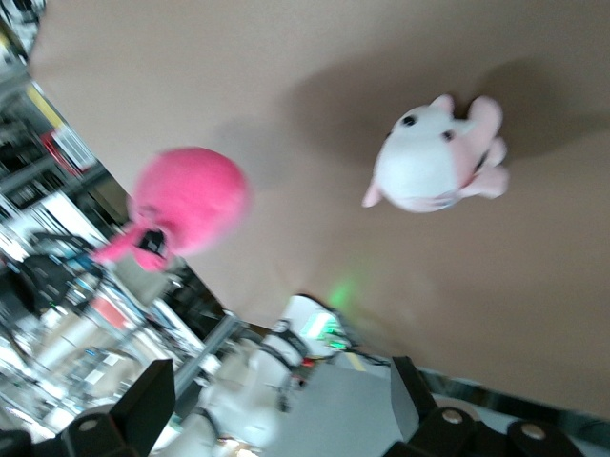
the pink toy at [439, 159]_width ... 4 inches
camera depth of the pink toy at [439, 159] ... 14 inches
